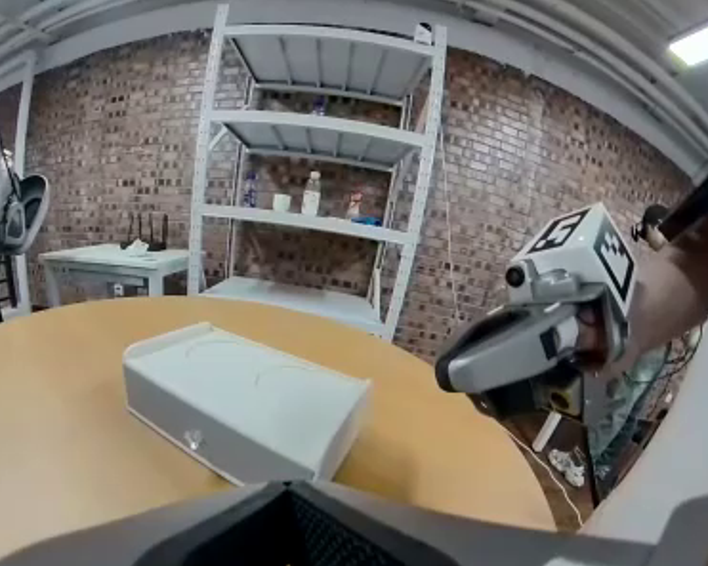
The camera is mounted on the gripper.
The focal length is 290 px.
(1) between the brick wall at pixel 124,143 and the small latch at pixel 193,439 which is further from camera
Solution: the brick wall
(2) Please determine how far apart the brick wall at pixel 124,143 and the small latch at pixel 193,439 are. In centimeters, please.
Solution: 272.9cm
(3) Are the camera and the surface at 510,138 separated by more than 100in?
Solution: no
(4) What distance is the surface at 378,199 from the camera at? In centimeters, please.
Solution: 196.2cm
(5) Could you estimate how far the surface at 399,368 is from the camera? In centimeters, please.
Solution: 55.1cm
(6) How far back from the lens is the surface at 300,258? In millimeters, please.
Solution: 1973mm
